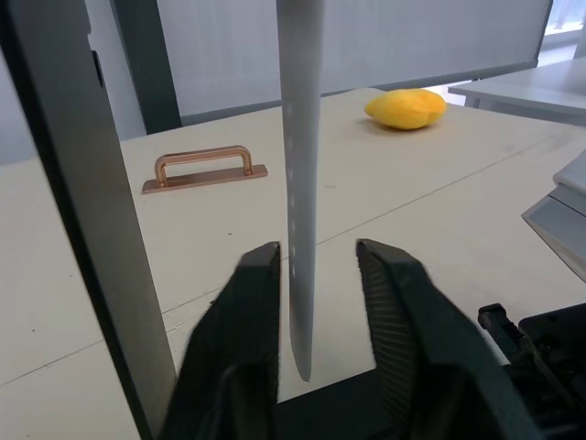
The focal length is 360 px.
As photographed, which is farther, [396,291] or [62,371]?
[62,371]

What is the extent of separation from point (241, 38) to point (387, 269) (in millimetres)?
791

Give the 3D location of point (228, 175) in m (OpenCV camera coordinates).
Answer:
(-0.072, -0.048, 0.405)

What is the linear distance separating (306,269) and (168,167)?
377mm

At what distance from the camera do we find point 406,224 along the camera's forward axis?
30.8cm

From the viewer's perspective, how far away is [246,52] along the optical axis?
76.9cm

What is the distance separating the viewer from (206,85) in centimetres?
75.9

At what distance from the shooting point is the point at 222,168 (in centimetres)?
42.1

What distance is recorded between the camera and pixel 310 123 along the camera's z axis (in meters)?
0.08

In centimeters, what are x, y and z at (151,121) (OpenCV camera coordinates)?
(-27.5, -18.8, 70.0)

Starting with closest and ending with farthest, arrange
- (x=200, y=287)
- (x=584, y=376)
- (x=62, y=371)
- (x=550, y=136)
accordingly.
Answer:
1. (x=584, y=376)
2. (x=62, y=371)
3. (x=200, y=287)
4. (x=550, y=136)

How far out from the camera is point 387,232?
0.976ft

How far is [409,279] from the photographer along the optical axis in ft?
0.23

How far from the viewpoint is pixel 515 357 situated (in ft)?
0.46

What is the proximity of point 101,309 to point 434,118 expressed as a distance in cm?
50.5

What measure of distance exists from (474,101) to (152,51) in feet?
2.56

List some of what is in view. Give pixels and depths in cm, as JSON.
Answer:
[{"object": "hanging strap", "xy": [299, 183], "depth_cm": 8.7}]

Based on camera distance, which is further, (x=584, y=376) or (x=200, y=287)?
(x=200, y=287)
